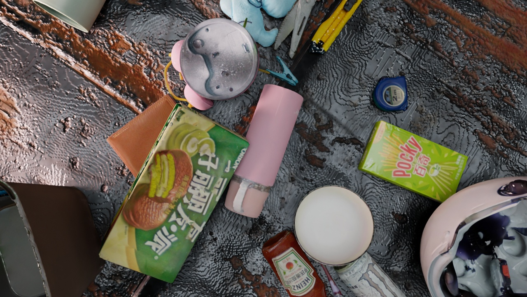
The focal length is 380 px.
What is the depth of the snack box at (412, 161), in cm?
61.2
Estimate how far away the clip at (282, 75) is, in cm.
61.2
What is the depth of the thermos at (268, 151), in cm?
57.0
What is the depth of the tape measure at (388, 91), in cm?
61.4
